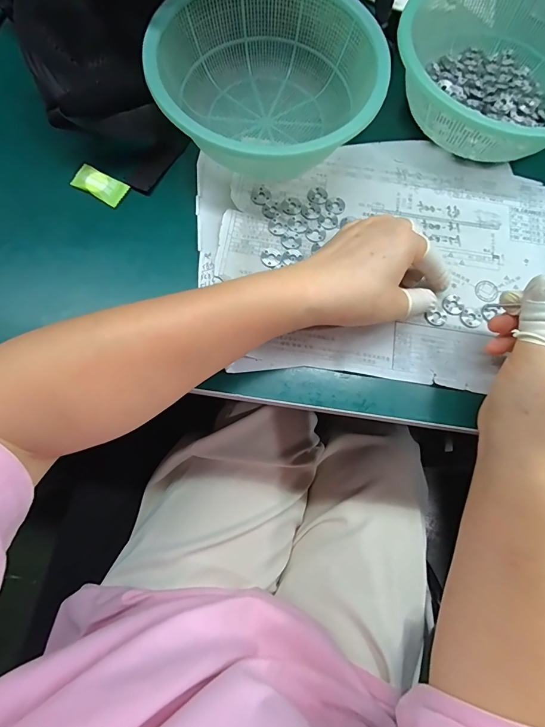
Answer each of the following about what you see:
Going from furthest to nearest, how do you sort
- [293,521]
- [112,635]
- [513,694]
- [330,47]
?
[293,521], [330,47], [112,635], [513,694]

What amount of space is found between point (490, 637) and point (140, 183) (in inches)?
17.10

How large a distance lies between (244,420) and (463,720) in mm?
311

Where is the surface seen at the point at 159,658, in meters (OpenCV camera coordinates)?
(-0.078, 0.203, 0.251)

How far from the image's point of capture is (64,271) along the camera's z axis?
1.008 feet

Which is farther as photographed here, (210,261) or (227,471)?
(227,471)

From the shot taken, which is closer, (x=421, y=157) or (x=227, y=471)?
(x=421, y=157)

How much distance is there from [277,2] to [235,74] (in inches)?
2.53

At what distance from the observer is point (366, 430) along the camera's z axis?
0.520m

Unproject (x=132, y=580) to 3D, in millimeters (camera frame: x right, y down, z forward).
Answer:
(-160, 247, 414)

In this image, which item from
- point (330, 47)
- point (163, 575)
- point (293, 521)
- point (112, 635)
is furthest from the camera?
point (293, 521)

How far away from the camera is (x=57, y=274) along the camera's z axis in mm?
307

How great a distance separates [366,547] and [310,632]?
106 millimetres

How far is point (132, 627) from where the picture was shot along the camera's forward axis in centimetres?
27.3

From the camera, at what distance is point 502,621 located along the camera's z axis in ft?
0.768

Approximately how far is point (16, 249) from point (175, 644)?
1.111ft

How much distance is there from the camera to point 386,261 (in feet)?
0.760

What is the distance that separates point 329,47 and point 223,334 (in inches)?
11.93

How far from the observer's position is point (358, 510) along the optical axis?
44.4cm

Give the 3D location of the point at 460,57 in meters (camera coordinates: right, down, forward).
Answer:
(0.186, -0.302, 0.360)

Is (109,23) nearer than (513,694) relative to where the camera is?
No

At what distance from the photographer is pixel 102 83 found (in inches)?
11.70

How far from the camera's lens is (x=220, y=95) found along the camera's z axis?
34.6cm
